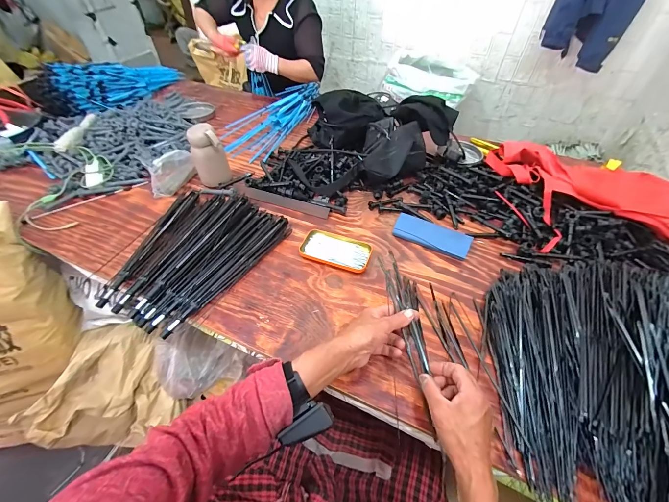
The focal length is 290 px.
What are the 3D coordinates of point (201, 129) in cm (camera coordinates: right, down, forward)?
(-31.1, -28.4, 67.9)

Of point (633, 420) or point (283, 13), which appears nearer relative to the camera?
point (633, 420)

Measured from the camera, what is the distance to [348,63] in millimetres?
1661

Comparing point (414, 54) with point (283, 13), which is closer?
point (283, 13)

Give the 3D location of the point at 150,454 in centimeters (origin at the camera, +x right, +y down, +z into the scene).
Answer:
(-17.2, 19.0, 27.2)

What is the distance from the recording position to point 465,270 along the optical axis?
1.961 feet

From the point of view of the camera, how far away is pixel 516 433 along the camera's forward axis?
15.90 inches

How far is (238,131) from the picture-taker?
0.908 metres

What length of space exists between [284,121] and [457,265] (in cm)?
71.1

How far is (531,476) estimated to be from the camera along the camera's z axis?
374 millimetres

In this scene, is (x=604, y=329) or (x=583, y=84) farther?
(x=583, y=84)

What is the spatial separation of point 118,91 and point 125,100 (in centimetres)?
3.5

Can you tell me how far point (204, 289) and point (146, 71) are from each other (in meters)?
1.182

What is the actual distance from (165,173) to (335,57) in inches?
54.35

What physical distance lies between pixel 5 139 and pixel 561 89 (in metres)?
2.102

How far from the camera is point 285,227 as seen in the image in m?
0.655

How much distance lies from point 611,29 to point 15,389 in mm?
2208

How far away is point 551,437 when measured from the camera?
0.385 meters

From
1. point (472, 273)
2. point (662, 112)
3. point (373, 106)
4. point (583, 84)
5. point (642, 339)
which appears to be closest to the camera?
point (642, 339)

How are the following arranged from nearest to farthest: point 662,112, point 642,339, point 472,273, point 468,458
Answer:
point 468,458, point 642,339, point 472,273, point 662,112

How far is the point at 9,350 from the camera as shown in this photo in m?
0.705

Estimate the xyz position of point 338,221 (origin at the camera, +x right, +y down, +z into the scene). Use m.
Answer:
(0.009, -0.069, 0.688)

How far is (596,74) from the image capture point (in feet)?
4.117
